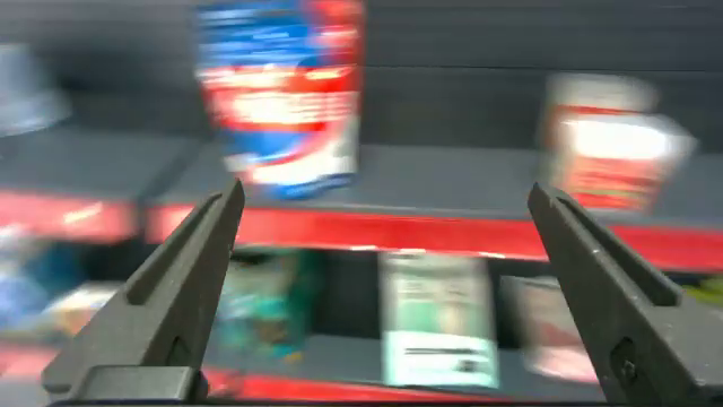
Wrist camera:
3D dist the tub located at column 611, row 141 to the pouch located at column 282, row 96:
12in
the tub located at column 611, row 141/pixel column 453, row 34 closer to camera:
the tub located at column 611, row 141
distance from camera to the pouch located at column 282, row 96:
14in
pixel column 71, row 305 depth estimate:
27in
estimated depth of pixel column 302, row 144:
15in
